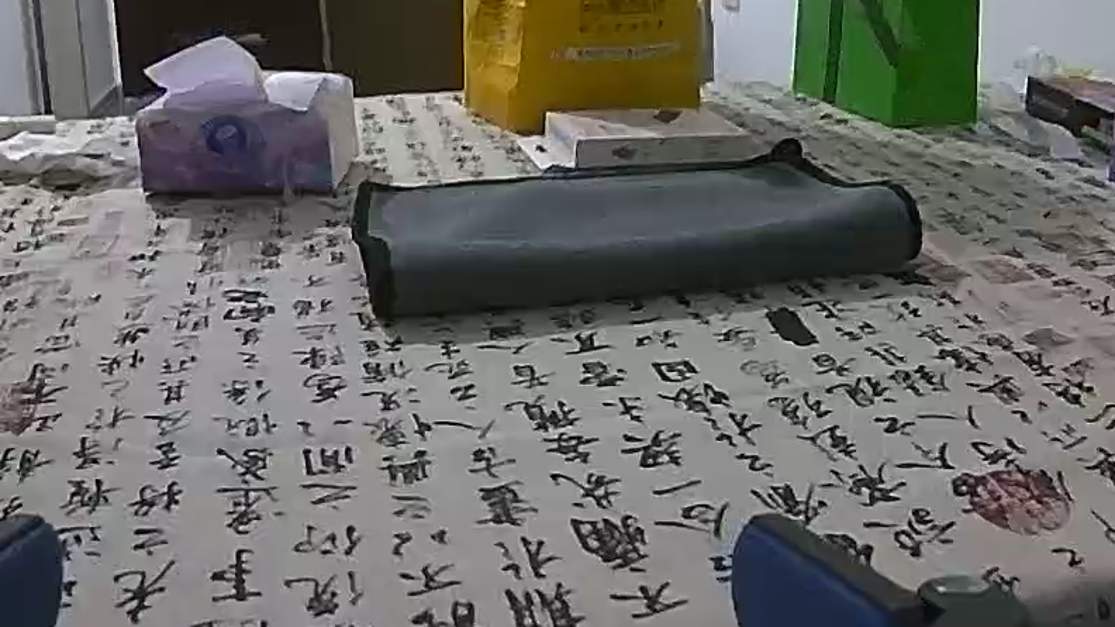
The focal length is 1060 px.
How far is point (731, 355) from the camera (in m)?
0.44
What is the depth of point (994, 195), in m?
0.64
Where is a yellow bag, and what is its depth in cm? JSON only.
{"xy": [582, 10], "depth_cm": 79.5}
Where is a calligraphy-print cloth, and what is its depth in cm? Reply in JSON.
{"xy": [424, 562], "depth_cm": 31.3}
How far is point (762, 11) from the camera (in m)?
2.10
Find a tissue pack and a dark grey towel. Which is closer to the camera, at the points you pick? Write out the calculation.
Tissue pack: at (230, 131), depth ≈ 68.5 cm
Dark grey towel: at (558, 238), depth ≈ 50.7 cm
Comparison: 50.7 < 68.5
Closer to the camera: dark grey towel
